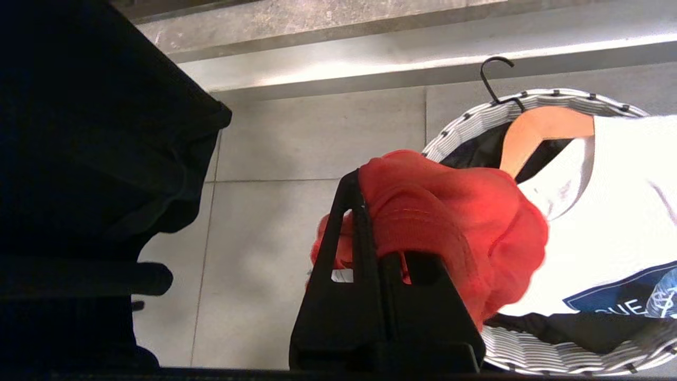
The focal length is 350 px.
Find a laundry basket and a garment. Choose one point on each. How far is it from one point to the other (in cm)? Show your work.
Laundry basket: pixel (518, 352), depth ≈ 44.3 cm
Garment: pixel (603, 192), depth ≈ 41.6 cm
Difference in the image plane ≈ 22.5 cm
Depth difference = 44.3 - 41.6 = 2.7 cm
Distance = sqrt(difference in the image plane^2 + depth difference^2) = sqrt(22.5^2 + 2.7^2) = 22.7 cm
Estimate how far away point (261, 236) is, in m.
0.97
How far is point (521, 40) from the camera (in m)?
0.67
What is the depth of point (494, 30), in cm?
63.5
